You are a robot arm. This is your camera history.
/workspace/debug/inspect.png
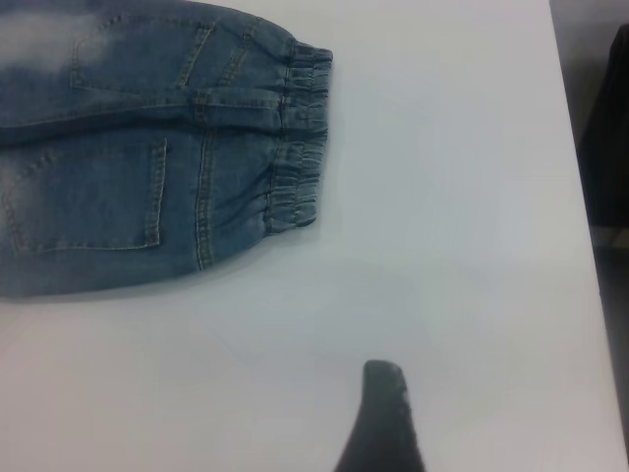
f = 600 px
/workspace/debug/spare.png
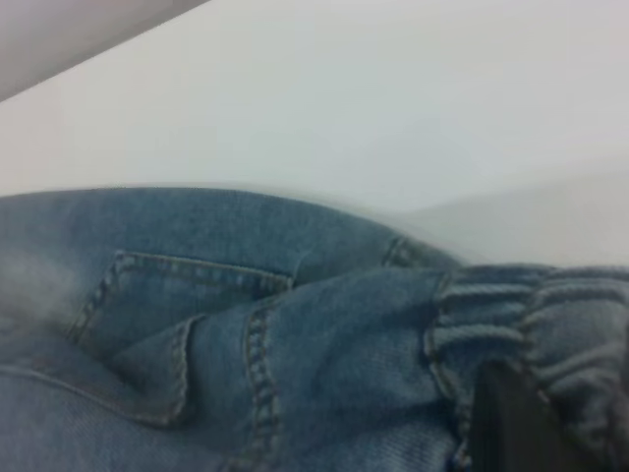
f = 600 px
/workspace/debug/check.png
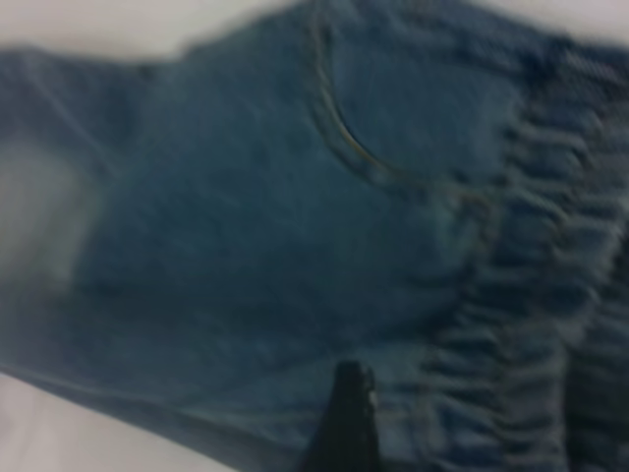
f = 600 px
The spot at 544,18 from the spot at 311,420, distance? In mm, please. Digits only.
208
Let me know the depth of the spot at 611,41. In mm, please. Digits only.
246
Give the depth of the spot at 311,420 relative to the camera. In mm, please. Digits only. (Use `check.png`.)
284
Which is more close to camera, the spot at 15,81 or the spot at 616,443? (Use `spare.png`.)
spot at 616,443
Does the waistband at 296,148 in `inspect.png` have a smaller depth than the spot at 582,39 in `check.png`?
No.
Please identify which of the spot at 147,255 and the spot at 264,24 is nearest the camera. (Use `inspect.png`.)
spot at 147,255
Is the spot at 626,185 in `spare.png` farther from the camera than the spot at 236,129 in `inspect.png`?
No.
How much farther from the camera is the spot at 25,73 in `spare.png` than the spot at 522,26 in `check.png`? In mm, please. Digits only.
207
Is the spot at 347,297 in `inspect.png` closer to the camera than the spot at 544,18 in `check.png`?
No.
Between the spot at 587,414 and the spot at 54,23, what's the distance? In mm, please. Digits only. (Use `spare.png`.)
431
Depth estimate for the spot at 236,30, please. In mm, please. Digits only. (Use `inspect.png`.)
612
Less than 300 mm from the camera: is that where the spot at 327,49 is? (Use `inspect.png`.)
No.
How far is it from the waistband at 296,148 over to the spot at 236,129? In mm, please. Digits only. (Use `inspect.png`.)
58
